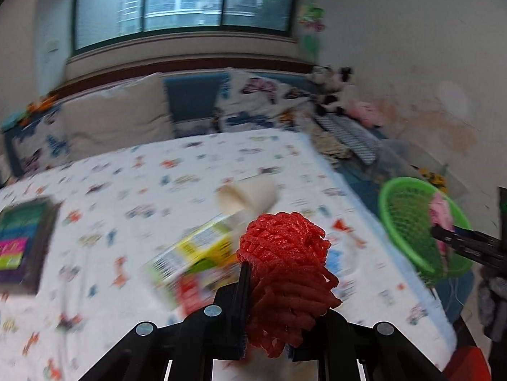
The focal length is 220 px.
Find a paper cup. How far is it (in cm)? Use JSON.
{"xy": [255, 194], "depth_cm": 31.5}
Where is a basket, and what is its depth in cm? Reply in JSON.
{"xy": [405, 198], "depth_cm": 47.5}
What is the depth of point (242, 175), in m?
0.44
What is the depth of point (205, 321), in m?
0.07
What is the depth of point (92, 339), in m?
0.18
